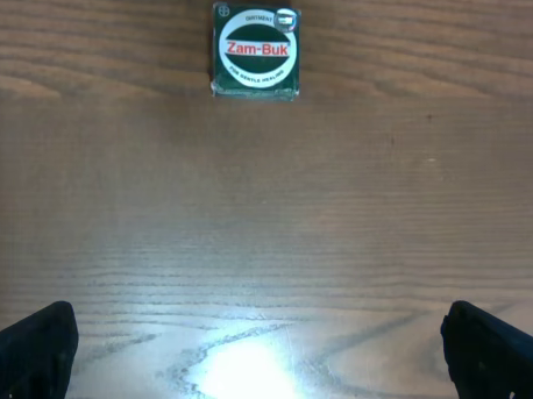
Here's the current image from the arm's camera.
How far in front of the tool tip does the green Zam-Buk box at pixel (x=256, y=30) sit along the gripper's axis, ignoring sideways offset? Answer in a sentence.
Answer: Moving straight along its axis, the tool tip reaches the level of the green Zam-Buk box at pixel (x=256, y=30) after 8.7 in.
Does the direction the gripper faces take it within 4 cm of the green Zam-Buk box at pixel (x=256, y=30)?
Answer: no
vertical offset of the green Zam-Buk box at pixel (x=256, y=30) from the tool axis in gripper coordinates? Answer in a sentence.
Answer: For the arm to point straight at the green Zam-Buk box at pixel (x=256, y=30), its up/down shift in the gripper's own frame is 2.2 in up.
